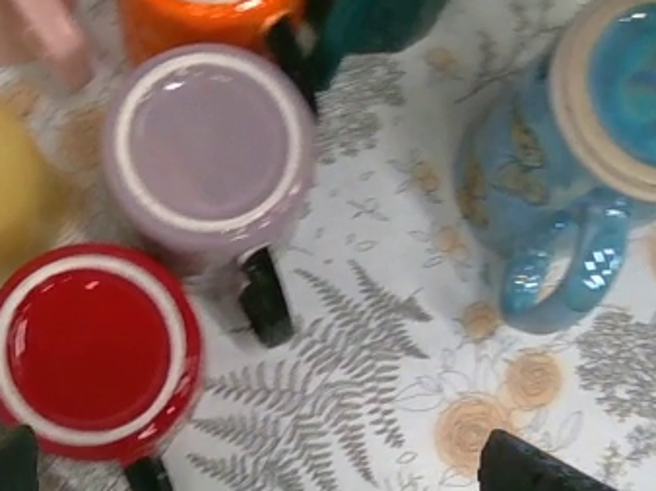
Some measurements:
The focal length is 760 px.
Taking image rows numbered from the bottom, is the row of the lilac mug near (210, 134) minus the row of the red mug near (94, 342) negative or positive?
Positive.
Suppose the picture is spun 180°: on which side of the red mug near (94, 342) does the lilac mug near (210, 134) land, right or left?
Left.
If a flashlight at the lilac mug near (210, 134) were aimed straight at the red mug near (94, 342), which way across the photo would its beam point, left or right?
Left.
